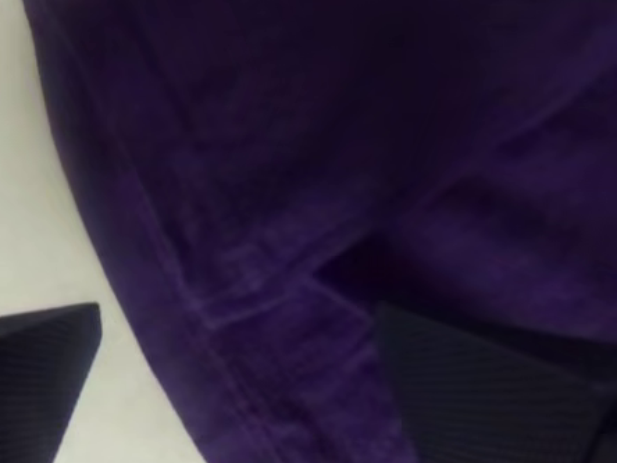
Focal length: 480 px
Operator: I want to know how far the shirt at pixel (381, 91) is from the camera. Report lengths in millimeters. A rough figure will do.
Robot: ~136 mm
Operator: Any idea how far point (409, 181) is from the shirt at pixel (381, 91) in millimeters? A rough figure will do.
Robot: ~28 mm
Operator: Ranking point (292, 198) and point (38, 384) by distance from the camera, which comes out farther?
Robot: point (292, 198)
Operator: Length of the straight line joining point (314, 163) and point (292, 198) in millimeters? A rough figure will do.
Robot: ~12 mm
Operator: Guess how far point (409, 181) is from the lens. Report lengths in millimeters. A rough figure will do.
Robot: ~133 mm
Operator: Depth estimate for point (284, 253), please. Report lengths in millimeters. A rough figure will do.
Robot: ~122 mm
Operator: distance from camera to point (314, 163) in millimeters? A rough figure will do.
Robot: ~128 mm
